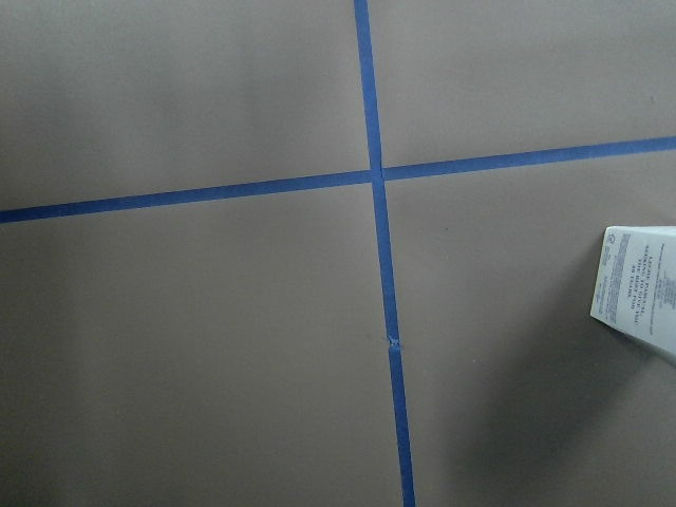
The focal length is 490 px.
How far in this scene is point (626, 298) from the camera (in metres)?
0.333

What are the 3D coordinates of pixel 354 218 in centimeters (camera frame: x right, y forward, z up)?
(1.2, 38.0, 3.0)

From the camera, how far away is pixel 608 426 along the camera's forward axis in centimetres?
38.9

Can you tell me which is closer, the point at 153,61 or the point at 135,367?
the point at 153,61

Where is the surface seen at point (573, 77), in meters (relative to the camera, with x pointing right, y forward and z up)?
(0.171, 0.357, 0.130)

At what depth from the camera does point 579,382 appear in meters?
0.386

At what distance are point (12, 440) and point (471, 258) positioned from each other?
41.6 centimetres

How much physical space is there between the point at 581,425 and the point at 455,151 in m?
0.239

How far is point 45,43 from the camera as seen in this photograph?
0.375m

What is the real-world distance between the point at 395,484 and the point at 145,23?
0.413 metres

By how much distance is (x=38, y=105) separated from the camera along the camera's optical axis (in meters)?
0.382

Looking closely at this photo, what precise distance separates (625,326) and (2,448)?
50.6 centimetres

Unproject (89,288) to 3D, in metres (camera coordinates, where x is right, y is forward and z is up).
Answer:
(-0.202, 0.399, -0.026)

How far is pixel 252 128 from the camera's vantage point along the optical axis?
37.5cm

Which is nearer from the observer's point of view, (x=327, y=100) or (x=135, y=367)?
(x=327, y=100)

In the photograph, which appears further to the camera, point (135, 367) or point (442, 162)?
point (135, 367)

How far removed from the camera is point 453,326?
1.268 feet

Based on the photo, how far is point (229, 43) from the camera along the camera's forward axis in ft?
1.208

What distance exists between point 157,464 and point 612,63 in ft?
1.560

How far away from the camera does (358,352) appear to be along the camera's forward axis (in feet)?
1.291

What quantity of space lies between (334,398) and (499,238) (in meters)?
0.182
